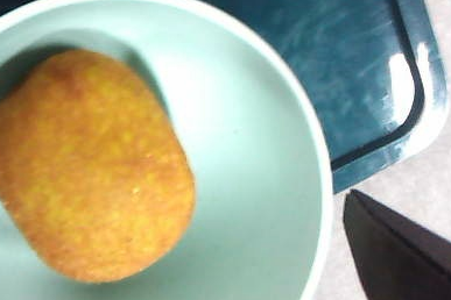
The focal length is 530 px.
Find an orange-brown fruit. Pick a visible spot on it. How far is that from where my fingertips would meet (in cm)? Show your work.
Where the fingertips would meet: at (162, 207), depth ≈ 12.3 cm
Orange-brown fruit: at (89, 165), depth ≈ 14.3 cm
Forward = object depth - fingertip depth = 14.3 - 12.3 = 2.0 cm
Right of the fingertips ≈ -2.0 cm
Down from the fingertips ≈ -0.7 cm
Distance = √(forward² + right² + down²) = √(2.0² + (-2.0)² + (-0.7)²) = 2.9 cm
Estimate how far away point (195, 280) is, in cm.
17.5
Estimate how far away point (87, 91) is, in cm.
14.7
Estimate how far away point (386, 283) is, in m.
0.103
